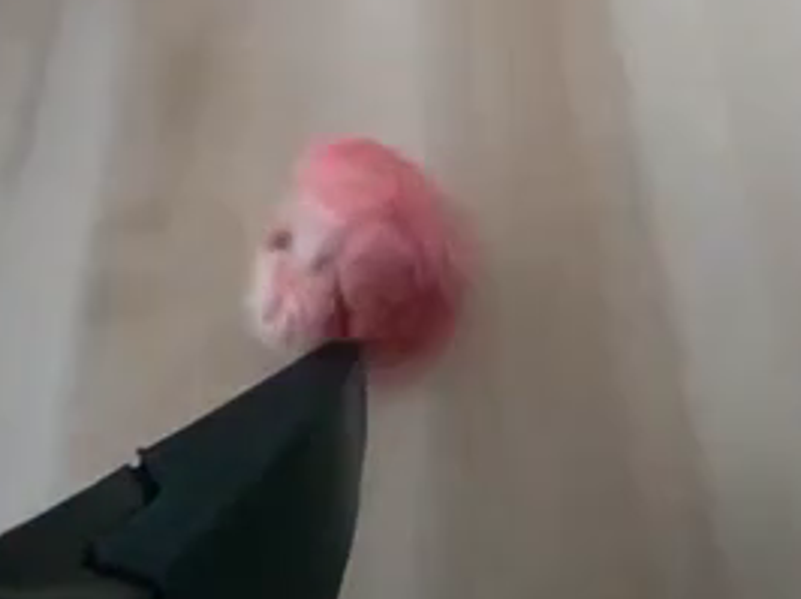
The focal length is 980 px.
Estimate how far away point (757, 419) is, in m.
0.12
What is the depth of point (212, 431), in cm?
8.1
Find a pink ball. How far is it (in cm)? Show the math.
Location: (365, 248)
Opposite edges: (269, 232), (467, 271)
Size in pixels = √((467 − 269)² + (271 − 232)²) = 202 px
Real size ≈ 2.4 cm
Depth = focal length × real size ÷ size in pixels = 980 × 2.4 ÷ 202 = 11.6 cm
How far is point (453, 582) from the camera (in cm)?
11.2
